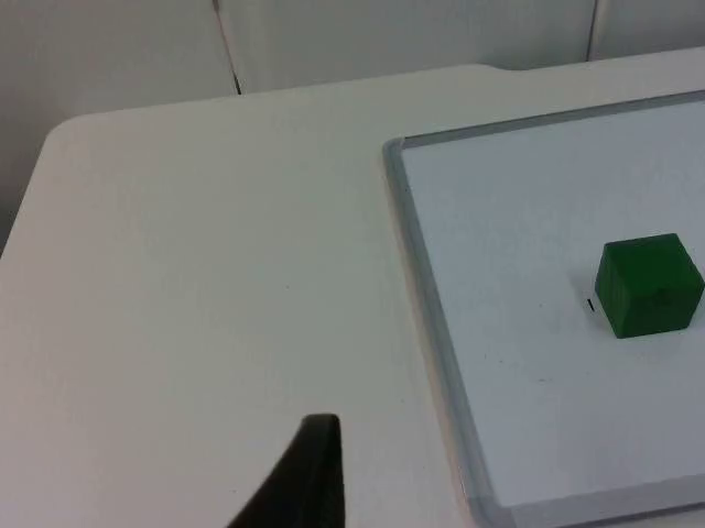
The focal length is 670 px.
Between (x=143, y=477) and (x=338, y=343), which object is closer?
(x=143, y=477)

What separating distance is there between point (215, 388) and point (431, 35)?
0.458 m

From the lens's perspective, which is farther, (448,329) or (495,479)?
(448,329)

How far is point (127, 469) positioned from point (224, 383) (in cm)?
8.4

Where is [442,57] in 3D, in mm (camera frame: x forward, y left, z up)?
(752, -94, 242)

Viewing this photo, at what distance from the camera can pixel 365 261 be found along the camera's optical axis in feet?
1.826

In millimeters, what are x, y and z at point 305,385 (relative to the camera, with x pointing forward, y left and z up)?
(478, 37, -78)

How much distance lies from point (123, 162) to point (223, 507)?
397 millimetres

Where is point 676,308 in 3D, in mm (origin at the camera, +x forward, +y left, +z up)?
(453, -212, -22)

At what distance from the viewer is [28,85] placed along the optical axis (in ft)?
2.372

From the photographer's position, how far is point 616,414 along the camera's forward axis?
0.439m

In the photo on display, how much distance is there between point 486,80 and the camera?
0.727 m

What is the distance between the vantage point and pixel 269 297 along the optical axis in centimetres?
53.9

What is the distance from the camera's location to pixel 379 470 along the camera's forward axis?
0.429 m

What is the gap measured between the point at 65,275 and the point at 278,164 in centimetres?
21.7

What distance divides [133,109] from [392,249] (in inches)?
14.59

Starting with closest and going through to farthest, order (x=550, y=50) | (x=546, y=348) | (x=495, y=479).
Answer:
(x=495, y=479), (x=546, y=348), (x=550, y=50)

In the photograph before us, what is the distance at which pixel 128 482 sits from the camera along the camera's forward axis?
1.440ft

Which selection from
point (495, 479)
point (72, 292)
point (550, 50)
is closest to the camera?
point (495, 479)

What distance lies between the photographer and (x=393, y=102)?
2.344 ft

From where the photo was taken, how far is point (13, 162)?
31.11 inches

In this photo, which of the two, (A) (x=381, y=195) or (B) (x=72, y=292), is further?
(A) (x=381, y=195)

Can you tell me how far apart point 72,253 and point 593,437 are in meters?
0.448
